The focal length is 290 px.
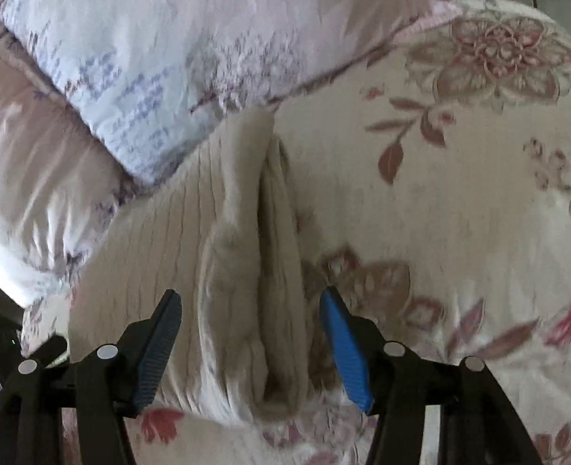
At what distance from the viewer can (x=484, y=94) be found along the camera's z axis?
0.172m

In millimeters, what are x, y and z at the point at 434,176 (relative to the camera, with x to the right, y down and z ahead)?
(101, -36, 173)

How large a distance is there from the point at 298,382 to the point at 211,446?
10.3cm

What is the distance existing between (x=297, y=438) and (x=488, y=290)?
13.4 cm

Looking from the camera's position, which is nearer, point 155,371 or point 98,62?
point 155,371

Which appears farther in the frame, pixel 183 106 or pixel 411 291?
pixel 183 106

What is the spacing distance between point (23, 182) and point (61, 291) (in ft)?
0.811

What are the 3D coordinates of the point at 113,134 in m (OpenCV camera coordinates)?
(-0.208, -0.119, 0.295)

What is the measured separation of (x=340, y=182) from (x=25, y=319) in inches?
33.97

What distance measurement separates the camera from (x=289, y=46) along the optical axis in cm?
23.4

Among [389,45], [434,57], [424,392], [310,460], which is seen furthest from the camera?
[389,45]

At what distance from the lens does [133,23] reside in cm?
19.6

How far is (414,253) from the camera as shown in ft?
0.523

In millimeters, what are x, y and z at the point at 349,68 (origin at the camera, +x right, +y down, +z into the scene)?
(73, -173, 270)

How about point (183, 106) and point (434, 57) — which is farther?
point (183, 106)

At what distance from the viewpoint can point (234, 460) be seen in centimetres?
14.4

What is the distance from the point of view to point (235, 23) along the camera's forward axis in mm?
211

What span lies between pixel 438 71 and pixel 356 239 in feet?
0.576

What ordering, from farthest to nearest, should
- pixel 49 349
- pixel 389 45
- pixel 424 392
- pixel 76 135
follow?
pixel 76 135 → pixel 389 45 → pixel 49 349 → pixel 424 392

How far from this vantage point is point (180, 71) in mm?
241

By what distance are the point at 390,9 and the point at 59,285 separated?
704 mm

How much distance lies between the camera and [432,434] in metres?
0.106

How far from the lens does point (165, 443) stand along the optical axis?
0.562 feet
